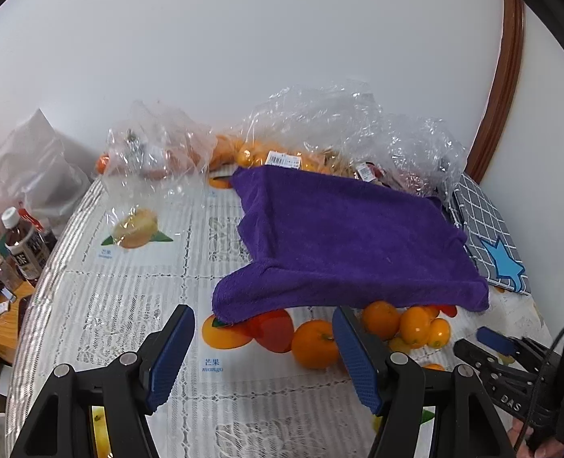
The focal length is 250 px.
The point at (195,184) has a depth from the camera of 0.336 m.
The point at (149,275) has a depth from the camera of 0.221 m.
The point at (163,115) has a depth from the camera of 0.307 m.
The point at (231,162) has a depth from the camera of 0.426 m.
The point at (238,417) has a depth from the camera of 0.143 m.
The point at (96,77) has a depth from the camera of 0.318 m.
